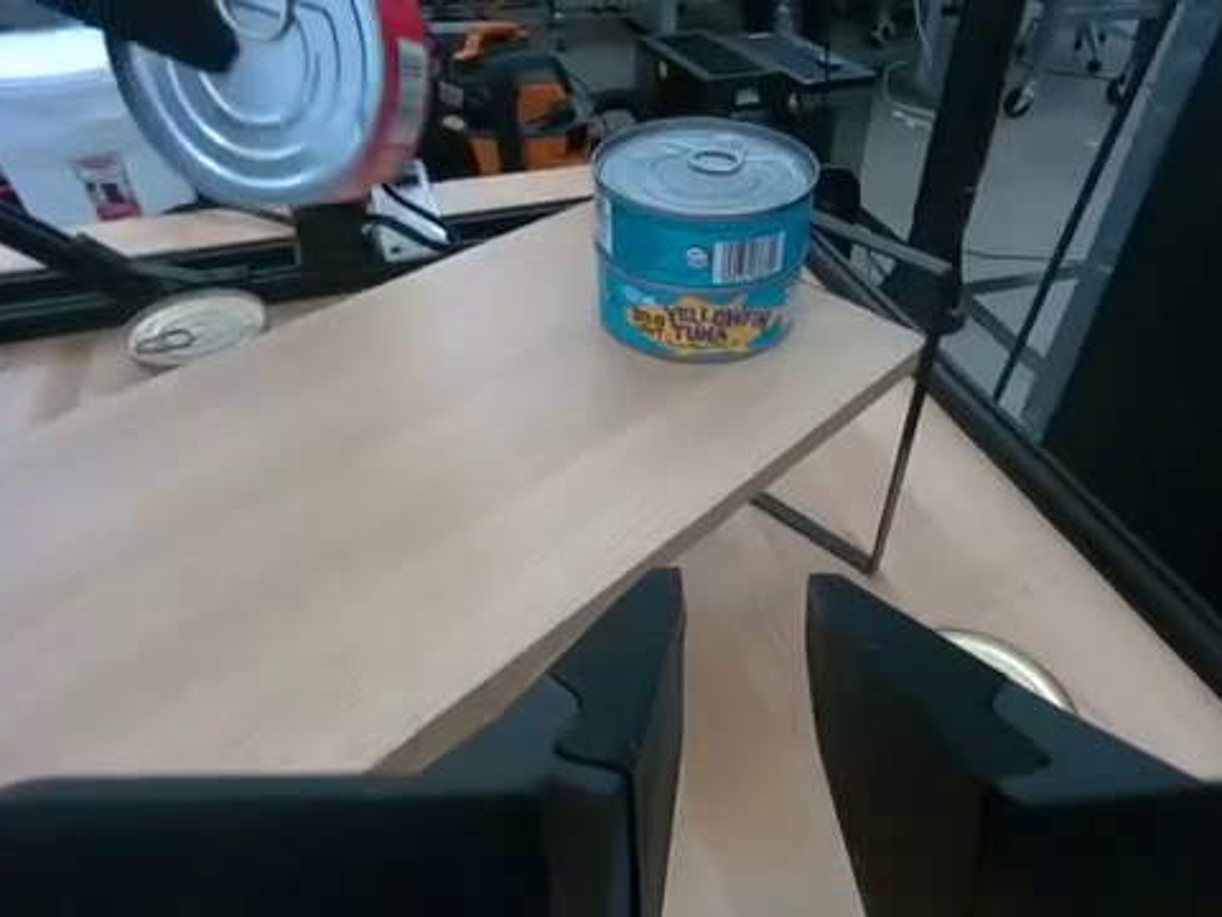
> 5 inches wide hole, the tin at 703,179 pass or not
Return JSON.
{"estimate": true}
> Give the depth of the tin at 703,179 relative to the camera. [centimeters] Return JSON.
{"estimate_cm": 31.1}
